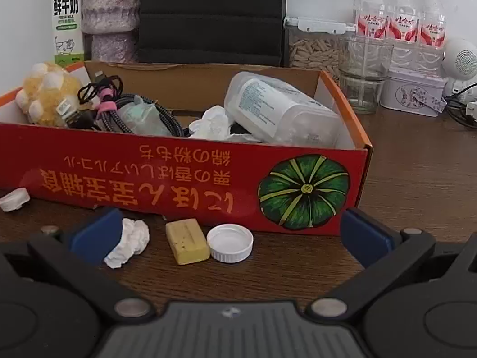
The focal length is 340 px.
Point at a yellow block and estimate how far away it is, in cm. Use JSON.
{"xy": [185, 236], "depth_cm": 20.6}
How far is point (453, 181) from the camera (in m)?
0.29
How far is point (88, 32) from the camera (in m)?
0.57
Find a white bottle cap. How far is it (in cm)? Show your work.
Pixel: (230, 242)
Endpoints: (207, 243), (252, 243)
Apparent span = 252 - 207 = 45 px
Physical span: about 2.9 cm
Depth = focal length * physical span / apparent span = 340 * 2.9 / 45 = 21.9 cm
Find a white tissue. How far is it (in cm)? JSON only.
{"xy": [135, 232], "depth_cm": 20.0}
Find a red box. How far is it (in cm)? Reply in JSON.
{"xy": [265, 187], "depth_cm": 21.1}
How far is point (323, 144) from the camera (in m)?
0.26
